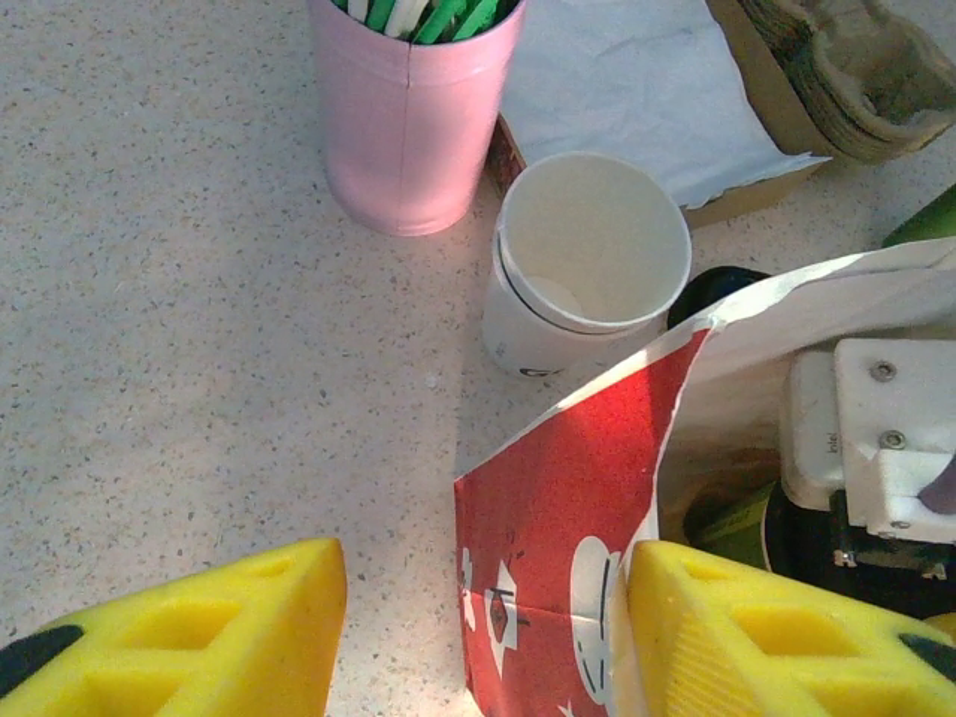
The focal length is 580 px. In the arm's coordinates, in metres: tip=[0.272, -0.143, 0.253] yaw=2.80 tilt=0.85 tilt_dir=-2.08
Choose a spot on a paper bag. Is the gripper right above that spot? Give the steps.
Paper bag: at (553, 511)
Where the gripper would land: (403, 573)
Offset right in the image ~ 0.022 m
Offset up in the image ~ 0.014 m
Image right, in the arm's axes = (cos(yaw), sin(yaw)) = (cos(2.80), sin(2.80)) = (-0.942, 0.335)
Image up, in the arm's axes = (-sin(yaw), cos(yaw)) = (-0.335, -0.942)
Move = offset right * image right + offset up * image up = 0.022 * (-0.942, 0.335) + 0.014 * (-0.335, -0.942) = (-0.025, -0.006) m
Goal = tip + move = (0.272, -0.143) + (-0.025, -0.006) = (0.247, -0.149) m
Length of the move = sqrt((-0.025)**2 + (-0.006)**2) = 0.026 m
Lined up (within 0.02 m)? 0.026 >= 0.02, so no
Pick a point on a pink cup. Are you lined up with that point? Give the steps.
Pink cup: at (410, 111)
Where the gripper would land: (403, 573)
Offset right in the image ~ -0.015 m
Offset up in the image ~ 0.204 m
Image right, in the arm's axes = (cos(yaw), sin(yaw)) = (cos(2.80), sin(2.80)) = (-0.942, 0.335)
Image up, in the arm's axes = (-sin(yaw), cos(yaw)) = (-0.335, -0.942)
Move = offset right * image right + offset up * image up = -0.015 * (-0.942, 0.335) + 0.204 * (-0.335, -0.942) = (-0.054, -0.197) m
Goal = tip + move = (0.272, -0.143) + (-0.054, -0.197) = (0.218, -0.340) m
Length of the move = sqrt((-0.054)**2 + (-0.197)**2) = 0.204 m
Lined up (within 0.02 m)? 0.204 >= 0.02, so no
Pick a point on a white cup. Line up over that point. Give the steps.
White cup: at (592, 239)
Where the gripper would land: (403, 573)
Offset right in the image ~ 0.086 m
Offset up in the image ~ 0.168 m
Image right, in the arm's axes = (cos(yaw), sin(yaw)) = (cos(2.80), sin(2.80)) = (-0.942, 0.335)
Image up, in the arm's axes = (-sin(yaw), cos(yaw)) = (-0.335, -0.942)
Move = offset right * image right + offset up * image up = 0.086 * (-0.942, 0.335) + 0.168 * (-0.335, -0.942) = (-0.137, -0.129) m
Goal = tip + move = (0.272, -0.143) + (-0.137, -0.129) = (0.135, -0.272) m
Length of the move = sqrt((-0.137)**2 + (-0.129)**2) = 0.188 m
Lined up before moving (within 0.02 m)? 0.188 >= 0.02, so no
